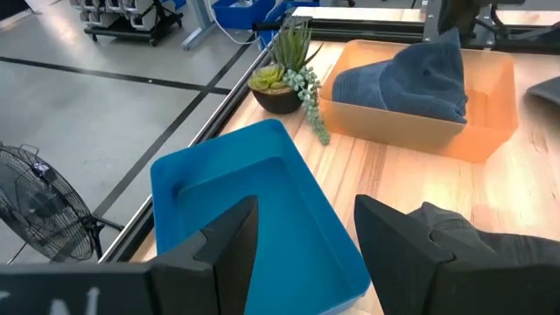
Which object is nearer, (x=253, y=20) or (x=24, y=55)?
(x=253, y=20)

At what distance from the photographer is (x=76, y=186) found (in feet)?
5.556

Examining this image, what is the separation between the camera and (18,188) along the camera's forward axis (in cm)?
105.6

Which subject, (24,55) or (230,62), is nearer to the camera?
(230,62)

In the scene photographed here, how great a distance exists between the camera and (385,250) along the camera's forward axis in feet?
0.265

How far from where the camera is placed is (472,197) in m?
0.355

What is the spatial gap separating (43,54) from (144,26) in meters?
1.304

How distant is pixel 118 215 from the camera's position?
1511 millimetres

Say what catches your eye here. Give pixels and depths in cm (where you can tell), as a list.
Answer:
- peak (446, 48): 41.2 cm
- blue bin (262, 201)
- orange bin (490, 104): 45.2 cm

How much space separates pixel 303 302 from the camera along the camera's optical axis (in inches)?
11.85

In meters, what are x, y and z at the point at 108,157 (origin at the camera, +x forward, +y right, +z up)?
(1.829, -1.134, 0.015)

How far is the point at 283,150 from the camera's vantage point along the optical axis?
0.427m

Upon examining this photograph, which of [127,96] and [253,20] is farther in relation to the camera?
[253,20]

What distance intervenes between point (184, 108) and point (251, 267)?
214.0 centimetres

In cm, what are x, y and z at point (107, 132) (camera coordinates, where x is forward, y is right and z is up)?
(200.6, -125.1, 19.8)

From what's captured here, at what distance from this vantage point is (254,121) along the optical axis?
50.6cm

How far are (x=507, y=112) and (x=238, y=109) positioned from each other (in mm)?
421

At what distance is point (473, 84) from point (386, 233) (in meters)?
0.526
